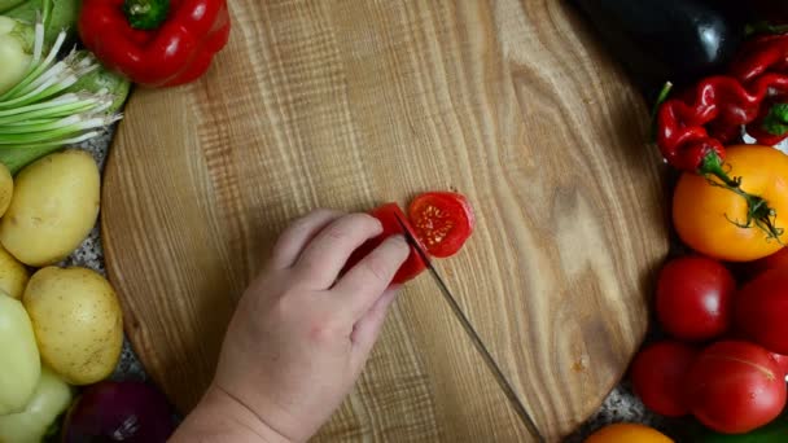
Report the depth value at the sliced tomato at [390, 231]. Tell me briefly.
Maybe 34.5 in.

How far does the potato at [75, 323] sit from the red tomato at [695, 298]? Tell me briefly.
I get 18.5 in.

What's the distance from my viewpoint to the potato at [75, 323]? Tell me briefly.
It's 35.0 in away.

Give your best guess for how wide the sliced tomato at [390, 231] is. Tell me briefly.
roughly 2.1 in

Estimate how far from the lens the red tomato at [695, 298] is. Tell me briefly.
Depth: 36.1 in.

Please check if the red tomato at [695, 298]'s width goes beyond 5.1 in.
no

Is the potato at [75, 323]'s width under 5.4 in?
yes

